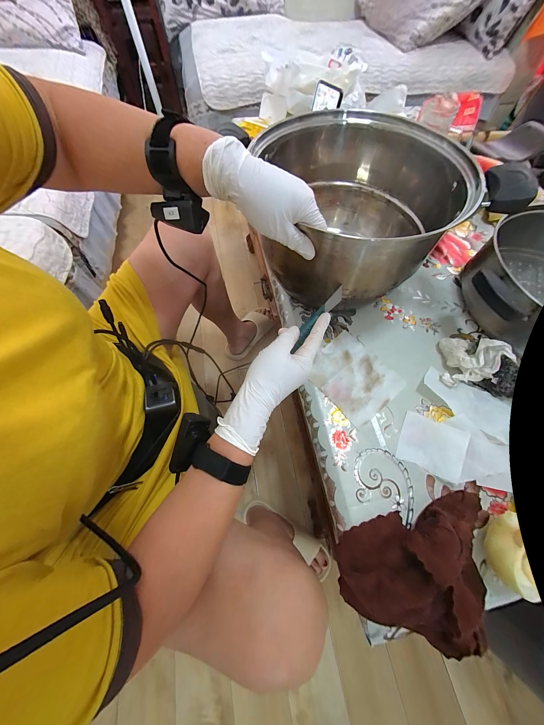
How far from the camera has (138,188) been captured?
0.973 ft

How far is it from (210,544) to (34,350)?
23.1 centimetres

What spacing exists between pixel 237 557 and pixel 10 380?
27.1 centimetres

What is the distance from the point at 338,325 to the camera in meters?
0.43

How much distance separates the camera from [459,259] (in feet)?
1.69

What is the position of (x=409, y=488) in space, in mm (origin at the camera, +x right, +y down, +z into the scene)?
(186, 171, 323)

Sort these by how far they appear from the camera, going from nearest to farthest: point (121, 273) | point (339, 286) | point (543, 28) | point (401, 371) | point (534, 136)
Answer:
point (339, 286), point (401, 371), point (121, 273), point (534, 136), point (543, 28)

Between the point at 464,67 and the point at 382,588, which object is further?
the point at 464,67

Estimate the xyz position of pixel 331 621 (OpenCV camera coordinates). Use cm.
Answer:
(15.0, 65.0, 59.7)

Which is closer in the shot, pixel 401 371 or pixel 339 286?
pixel 339 286

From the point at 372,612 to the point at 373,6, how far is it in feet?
7.75

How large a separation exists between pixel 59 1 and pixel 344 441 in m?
1.95

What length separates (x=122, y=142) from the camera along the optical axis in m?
0.26

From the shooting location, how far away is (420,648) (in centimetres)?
56.6

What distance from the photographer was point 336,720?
497mm

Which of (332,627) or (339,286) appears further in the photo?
(332,627)

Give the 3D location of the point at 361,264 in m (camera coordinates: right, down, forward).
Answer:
(0.114, -0.124, 0.303)

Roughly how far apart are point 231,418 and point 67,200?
2.829ft

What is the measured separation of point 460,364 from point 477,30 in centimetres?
186.2

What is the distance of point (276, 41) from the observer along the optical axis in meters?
1.05

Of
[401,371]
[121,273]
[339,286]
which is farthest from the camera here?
[121,273]

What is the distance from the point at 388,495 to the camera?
0.32 meters

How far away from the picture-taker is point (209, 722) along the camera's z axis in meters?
0.50
